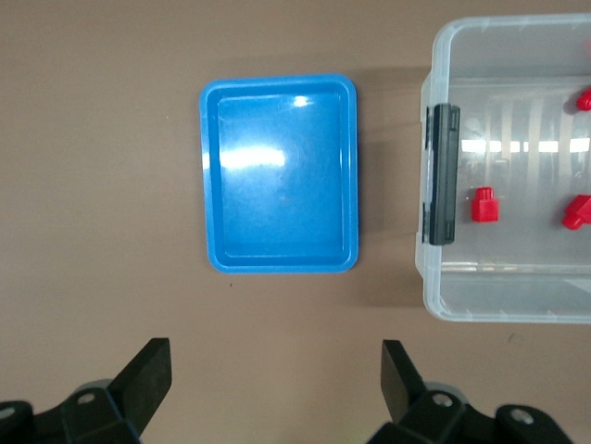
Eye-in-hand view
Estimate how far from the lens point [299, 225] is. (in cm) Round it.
About 65 centimeters from the camera.
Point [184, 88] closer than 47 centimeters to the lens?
No.
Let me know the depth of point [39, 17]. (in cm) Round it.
It's roughly 64 centimeters from the lens.
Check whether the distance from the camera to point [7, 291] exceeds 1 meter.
No.
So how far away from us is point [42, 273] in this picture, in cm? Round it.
Maybe 69 centimeters.
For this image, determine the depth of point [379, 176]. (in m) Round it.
0.63 meters or so.
